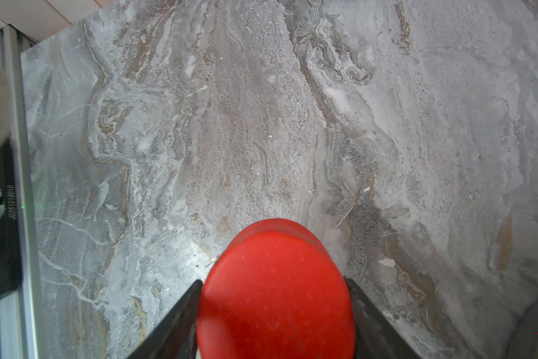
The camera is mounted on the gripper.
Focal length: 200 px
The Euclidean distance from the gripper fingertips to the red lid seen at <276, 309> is 2.7 cm.
